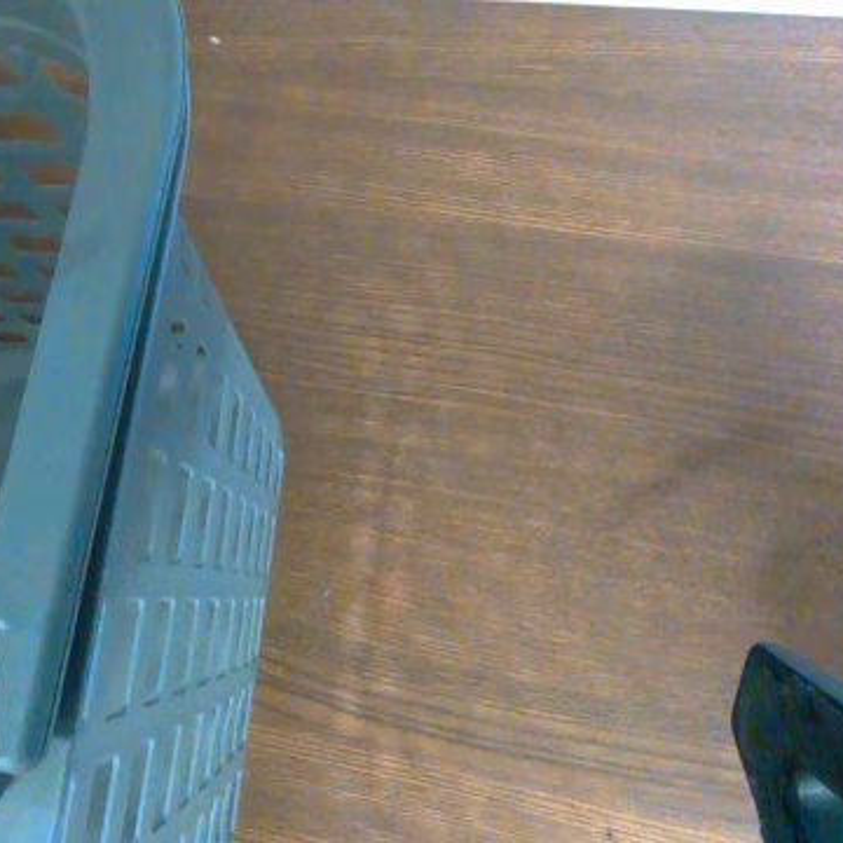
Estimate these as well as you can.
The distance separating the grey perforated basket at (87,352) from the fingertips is 7 cm.
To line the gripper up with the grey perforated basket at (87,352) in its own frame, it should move 4 cm to the left and 3 cm up.
